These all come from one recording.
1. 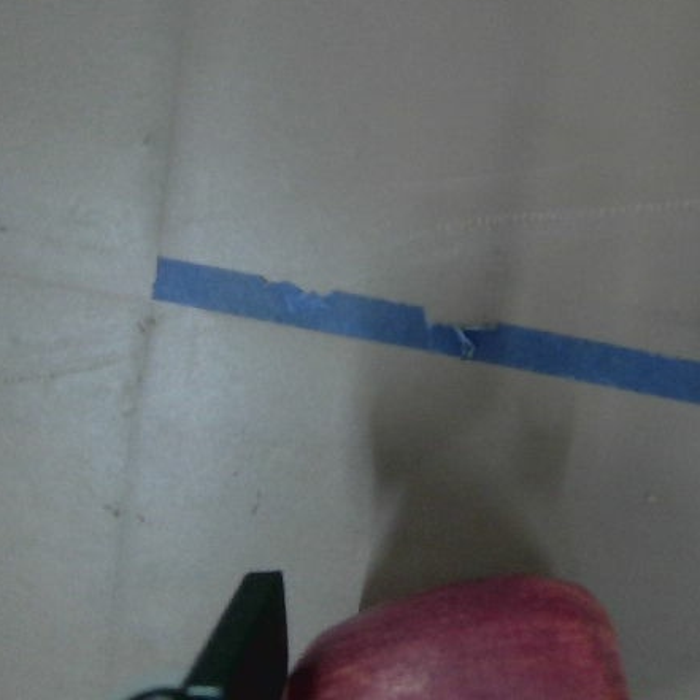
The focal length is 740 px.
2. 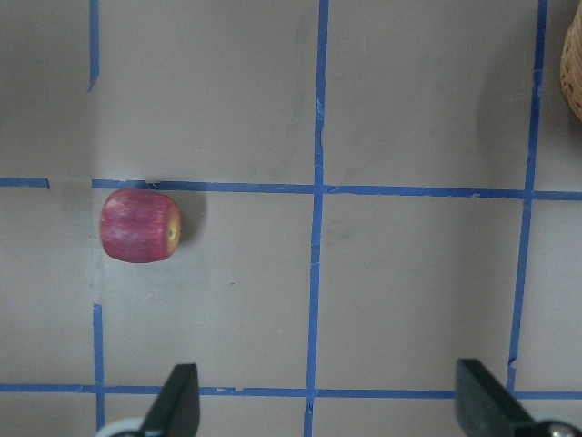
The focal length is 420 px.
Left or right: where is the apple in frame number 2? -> left
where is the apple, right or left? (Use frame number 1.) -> right
